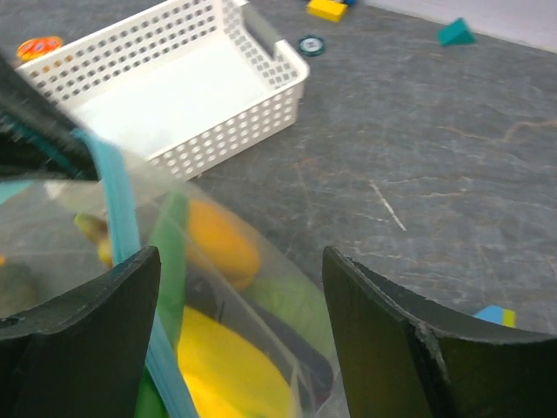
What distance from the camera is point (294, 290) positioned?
383 millimetres

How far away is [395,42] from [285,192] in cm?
28.6

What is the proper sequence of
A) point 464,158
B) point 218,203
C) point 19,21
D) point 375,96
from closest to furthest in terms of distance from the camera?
point 218,203 < point 464,158 < point 375,96 < point 19,21

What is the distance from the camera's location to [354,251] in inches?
16.00

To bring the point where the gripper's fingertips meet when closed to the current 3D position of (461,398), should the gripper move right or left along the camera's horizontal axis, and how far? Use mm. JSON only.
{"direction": "right", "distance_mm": 43}

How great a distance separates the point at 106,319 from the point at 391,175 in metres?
0.404

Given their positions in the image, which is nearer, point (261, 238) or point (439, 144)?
point (261, 238)

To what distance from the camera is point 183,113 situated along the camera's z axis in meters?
0.484

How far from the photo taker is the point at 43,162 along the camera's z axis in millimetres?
141

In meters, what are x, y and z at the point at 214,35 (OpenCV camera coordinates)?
(-0.092, -0.249, 0.532)

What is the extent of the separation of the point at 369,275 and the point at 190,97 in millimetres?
444

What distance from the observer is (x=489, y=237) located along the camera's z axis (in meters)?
0.415

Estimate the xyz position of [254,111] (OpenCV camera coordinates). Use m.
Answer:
(-0.026, -0.103, 0.397)

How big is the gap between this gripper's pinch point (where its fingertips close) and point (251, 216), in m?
0.275

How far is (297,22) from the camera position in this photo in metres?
0.562

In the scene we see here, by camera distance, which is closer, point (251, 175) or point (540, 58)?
point (251, 175)

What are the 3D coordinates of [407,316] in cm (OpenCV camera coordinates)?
(2.7, 2.3, 8.2)

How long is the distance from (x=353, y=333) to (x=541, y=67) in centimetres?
56.7

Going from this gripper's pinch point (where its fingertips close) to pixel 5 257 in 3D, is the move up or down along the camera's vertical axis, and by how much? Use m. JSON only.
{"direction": "down", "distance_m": 0.038}

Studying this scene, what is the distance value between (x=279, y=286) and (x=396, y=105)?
27.9cm

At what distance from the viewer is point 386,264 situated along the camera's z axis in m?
0.400

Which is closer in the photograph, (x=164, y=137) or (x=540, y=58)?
(x=164, y=137)

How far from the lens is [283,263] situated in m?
0.398

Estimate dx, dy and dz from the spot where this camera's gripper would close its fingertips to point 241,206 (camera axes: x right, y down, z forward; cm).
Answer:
(-2.8, -2.0, 27.9)

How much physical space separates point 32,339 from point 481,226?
1.456 ft

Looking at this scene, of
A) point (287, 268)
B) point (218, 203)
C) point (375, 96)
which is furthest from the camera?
point (375, 96)

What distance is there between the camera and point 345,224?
42.0cm
